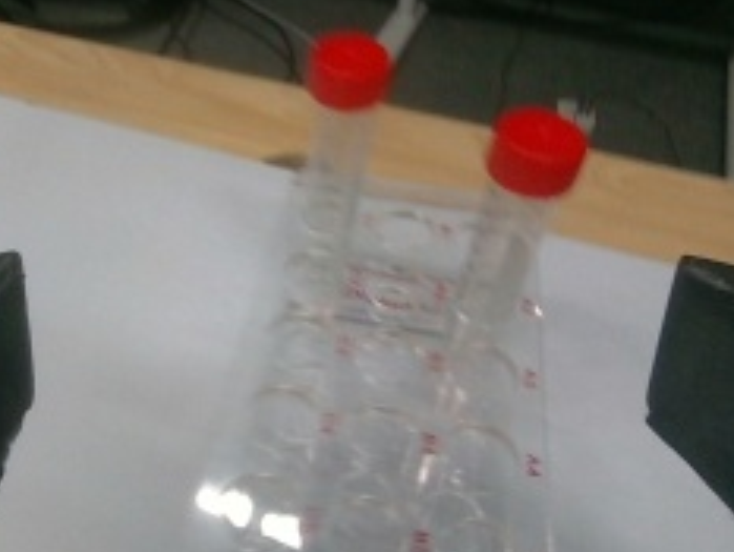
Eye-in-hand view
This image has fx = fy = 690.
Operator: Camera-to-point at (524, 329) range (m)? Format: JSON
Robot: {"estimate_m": 0.283}
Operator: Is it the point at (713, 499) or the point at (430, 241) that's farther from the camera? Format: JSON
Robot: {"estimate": "point at (430, 241)"}
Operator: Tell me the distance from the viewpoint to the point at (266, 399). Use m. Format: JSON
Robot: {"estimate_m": 0.250}
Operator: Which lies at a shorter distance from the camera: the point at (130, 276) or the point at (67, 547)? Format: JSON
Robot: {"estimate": "point at (67, 547)"}
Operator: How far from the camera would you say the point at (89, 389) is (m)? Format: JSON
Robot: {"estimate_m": 0.244}
